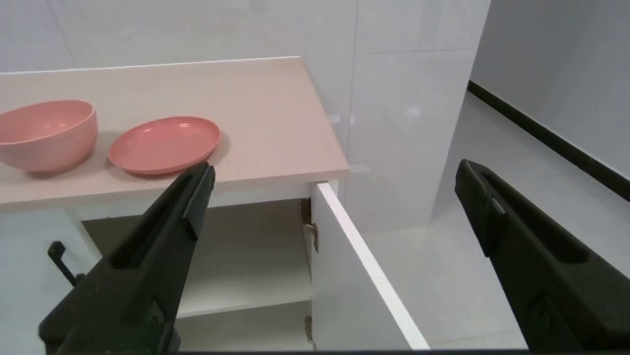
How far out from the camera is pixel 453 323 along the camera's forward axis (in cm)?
105.3

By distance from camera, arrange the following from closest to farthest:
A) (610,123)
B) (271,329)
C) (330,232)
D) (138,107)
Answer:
1. (330,232)
2. (138,107)
3. (271,329)
4. (610,123)

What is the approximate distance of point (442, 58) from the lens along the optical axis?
1031 mm

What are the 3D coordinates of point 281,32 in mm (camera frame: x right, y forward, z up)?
(-87, 919, 423)

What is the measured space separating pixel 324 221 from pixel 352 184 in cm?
82.8

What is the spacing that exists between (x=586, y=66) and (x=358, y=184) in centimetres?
120.9

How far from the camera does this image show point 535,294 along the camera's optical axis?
7.8 cm

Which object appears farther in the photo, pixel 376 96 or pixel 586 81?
pixel 586 81

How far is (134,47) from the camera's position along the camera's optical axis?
0.893 metres

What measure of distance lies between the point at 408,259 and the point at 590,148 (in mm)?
1102

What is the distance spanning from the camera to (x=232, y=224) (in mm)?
880

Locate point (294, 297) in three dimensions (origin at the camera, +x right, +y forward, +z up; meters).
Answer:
(-0.037, 0.716, -0.267)

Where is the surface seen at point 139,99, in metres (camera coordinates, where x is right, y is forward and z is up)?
(-0.384, 0.710, 0.177)

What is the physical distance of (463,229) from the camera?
1.336 m

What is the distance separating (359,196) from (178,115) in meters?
0.889

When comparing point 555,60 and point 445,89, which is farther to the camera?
point 555,60

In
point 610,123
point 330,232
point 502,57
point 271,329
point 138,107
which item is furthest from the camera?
point 502,57

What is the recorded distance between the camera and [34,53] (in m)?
0.872

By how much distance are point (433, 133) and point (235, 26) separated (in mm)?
795

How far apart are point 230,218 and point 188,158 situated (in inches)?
16.43

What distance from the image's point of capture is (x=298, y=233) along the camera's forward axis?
851 millimetres

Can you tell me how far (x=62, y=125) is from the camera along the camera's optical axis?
537mm

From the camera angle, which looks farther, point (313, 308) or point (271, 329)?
point (271, 329)
